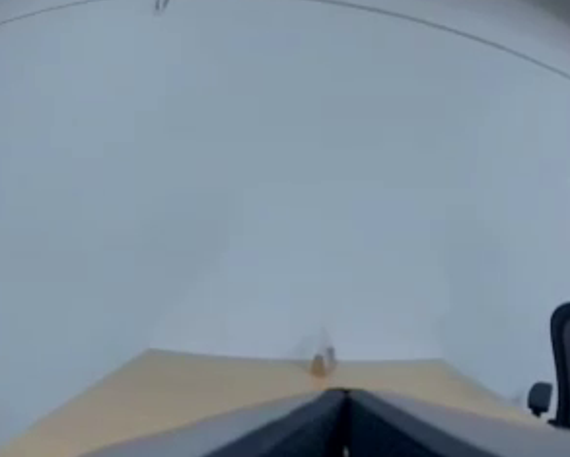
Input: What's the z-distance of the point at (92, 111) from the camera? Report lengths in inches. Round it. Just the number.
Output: 39
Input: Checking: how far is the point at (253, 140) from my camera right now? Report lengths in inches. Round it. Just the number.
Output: 38
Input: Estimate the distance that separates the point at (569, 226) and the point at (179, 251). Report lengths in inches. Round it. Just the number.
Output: 61
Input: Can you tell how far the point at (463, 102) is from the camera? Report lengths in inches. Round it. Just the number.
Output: 39
